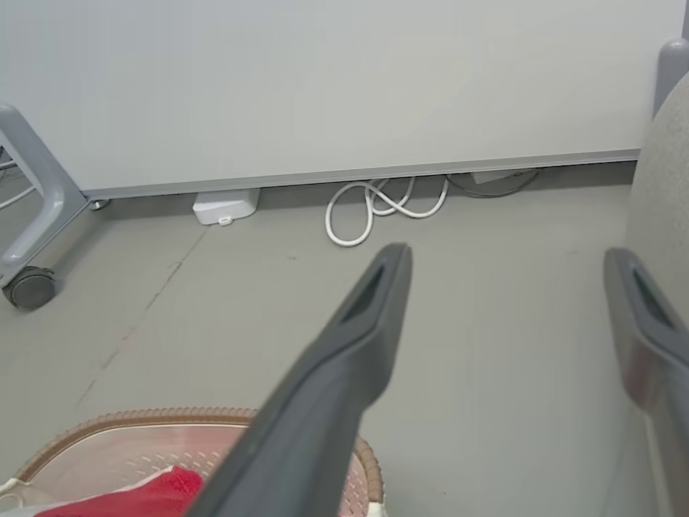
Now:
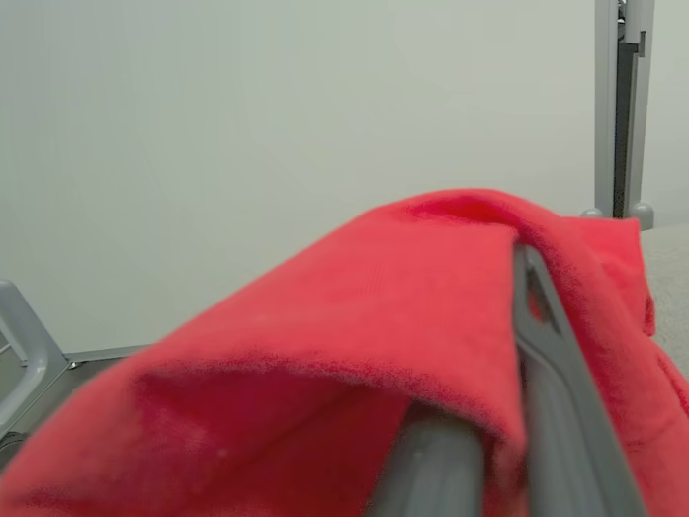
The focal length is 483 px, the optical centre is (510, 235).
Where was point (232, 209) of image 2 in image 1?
[244, 20]
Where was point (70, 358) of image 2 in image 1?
[89, 195]
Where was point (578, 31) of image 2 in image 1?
out of view
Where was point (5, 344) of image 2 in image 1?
[29, 183]
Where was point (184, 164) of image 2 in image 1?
out of view
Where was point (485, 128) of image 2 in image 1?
out of view
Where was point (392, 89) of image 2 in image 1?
out of view
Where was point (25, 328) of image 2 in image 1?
[36, 160]
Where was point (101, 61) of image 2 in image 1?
out of view
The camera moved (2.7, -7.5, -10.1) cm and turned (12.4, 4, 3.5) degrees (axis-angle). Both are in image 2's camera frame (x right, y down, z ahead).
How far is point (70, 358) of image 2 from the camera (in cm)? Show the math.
Match in image 1: (89, 195)
Lens distortion: too large to triangulate
Estimated depth ≈ 81.7 cm
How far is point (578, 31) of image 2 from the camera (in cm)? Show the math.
Match in image 1: out of view, so can't triangulate
Estimated depth ≈ 62.4 cm
